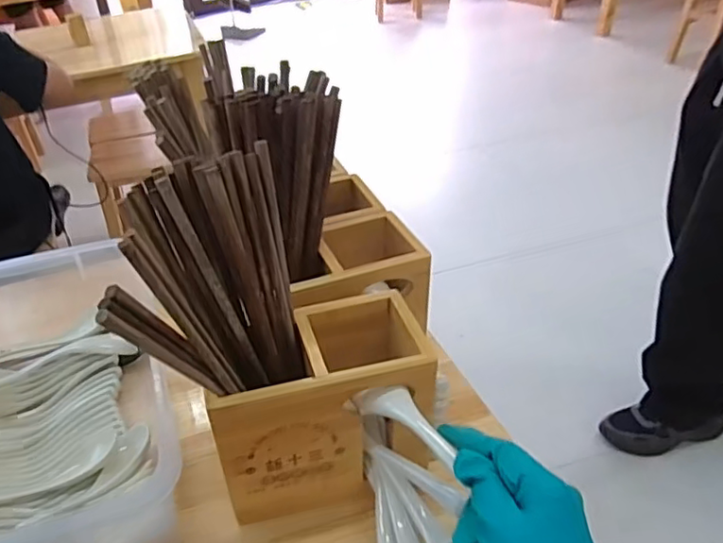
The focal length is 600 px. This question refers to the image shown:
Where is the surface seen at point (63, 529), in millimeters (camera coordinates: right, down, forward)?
(-223, 193, 407)

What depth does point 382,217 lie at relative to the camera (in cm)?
59.7

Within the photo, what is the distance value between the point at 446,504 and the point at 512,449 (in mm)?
90

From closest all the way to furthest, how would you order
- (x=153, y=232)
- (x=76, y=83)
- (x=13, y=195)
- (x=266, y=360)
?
(x=153, y=232) < (x=266, y=360) < (x=13, y=195) < (x=76, y=83)

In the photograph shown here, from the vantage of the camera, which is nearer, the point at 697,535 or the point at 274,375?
the point at 274,375

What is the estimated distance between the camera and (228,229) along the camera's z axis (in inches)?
16.03

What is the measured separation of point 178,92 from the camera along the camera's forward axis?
0.575 meters

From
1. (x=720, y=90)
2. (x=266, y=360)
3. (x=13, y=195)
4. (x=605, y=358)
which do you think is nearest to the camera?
(x=266, y=360)

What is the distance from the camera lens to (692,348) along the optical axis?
131.1cm

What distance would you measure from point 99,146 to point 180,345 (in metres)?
1.610

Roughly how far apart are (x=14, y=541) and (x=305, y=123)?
1.262ft

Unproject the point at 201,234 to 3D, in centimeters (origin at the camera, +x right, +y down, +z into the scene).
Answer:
(-11.3, -2.6, 41.3)

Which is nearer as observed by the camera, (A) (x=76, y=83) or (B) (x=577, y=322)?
(A) (x=76, y=83)

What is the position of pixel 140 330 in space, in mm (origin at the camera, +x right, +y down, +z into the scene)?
(-128, 34, 331)

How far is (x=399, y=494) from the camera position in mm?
453

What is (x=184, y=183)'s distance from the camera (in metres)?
0.408

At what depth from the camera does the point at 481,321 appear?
2.143 meters

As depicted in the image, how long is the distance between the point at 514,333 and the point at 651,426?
0.798 m

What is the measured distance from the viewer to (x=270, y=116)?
474 mm

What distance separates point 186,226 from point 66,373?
0.302m

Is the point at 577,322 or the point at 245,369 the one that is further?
the point at 577,322

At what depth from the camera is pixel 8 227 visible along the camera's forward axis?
131.4cm

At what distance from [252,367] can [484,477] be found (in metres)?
0.184
